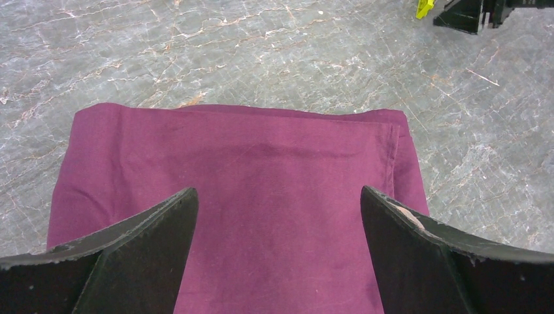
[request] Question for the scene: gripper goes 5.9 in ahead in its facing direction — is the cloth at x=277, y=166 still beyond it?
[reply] No.
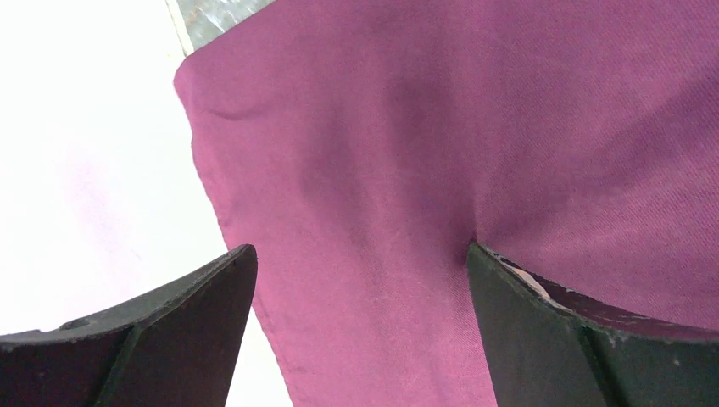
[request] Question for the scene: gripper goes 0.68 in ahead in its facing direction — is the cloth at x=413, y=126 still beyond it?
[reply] Yes.
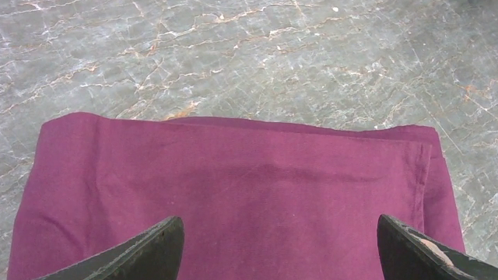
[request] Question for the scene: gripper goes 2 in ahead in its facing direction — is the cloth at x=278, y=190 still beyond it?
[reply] Yes.
